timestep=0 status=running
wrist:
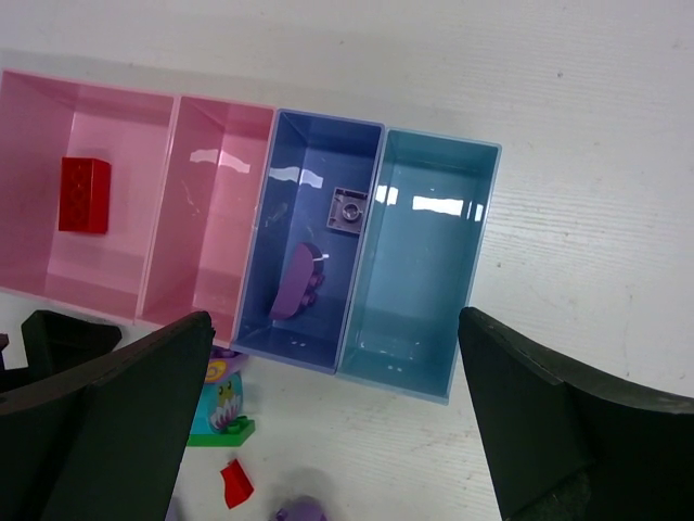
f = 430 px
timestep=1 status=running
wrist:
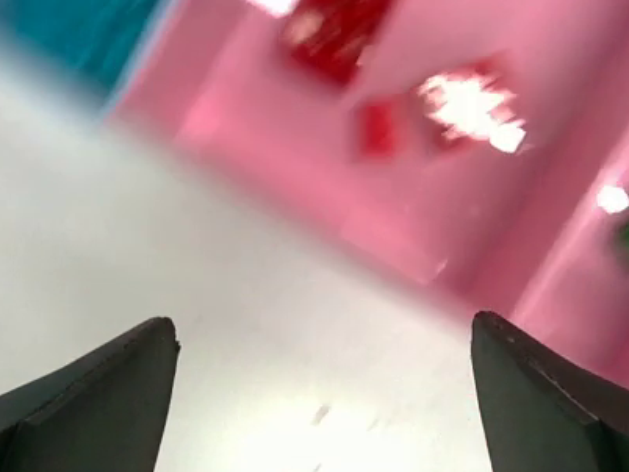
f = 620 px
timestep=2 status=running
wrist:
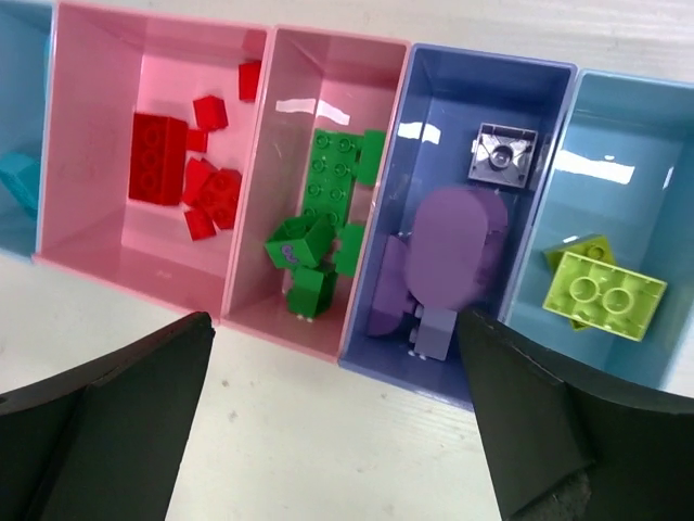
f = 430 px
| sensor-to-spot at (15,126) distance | 32.2 cm |
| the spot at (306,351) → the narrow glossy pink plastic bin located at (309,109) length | 15.5 cm |
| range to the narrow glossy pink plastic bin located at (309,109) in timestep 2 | 27.9 cm |
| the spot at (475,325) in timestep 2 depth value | 12.9 cm |
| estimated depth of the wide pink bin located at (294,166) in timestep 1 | 26.8 cm |
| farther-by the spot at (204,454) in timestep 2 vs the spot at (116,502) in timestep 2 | 26.9 cm |
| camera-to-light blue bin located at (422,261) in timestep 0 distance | 34.1 cm |
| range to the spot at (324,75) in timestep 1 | 24.0 cm |
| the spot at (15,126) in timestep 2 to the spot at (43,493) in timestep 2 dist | 35.4 cm |
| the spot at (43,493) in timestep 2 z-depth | 6.9 cm |
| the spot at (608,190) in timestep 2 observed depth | 24.6 cm |
